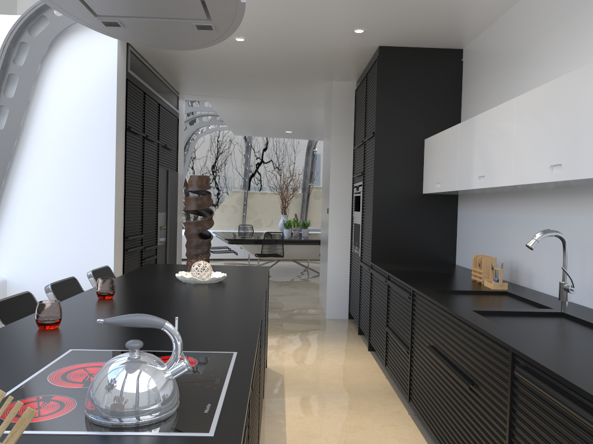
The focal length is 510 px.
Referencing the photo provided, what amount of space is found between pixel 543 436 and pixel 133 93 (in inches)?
184

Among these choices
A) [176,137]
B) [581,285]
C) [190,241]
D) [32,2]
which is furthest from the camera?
[190,241]

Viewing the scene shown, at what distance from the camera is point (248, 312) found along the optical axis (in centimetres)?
242

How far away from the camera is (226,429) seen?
1.15 meters

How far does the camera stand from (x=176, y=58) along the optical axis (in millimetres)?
5418

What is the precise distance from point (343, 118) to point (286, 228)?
14.5 ft

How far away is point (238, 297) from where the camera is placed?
2.81 m

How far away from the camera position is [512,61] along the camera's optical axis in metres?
3.81

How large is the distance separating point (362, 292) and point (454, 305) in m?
2.66

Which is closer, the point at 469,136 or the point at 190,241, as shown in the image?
the point at 469,136

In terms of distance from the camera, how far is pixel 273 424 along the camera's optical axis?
320 cm

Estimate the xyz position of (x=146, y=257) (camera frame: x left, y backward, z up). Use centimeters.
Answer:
(169, -580, -40)

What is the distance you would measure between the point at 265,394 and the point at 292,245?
6.20 m

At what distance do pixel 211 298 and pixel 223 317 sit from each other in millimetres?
484

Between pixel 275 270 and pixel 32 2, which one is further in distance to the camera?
pixel 275 270

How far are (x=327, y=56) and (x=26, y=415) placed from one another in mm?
4994

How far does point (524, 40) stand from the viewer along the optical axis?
11.9 feet

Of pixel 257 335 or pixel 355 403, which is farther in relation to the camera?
pixel 355 403

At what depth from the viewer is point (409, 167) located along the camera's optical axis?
192 inches

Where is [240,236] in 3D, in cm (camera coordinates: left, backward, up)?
(108, -996, -29)

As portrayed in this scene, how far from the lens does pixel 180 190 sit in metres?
7.44

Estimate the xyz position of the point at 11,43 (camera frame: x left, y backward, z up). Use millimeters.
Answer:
(2516, -4539, 1584)

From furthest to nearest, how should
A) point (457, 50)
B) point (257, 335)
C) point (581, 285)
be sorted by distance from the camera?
1. point (457, 50)
2. point (581, 285)
3. point (257, 335)
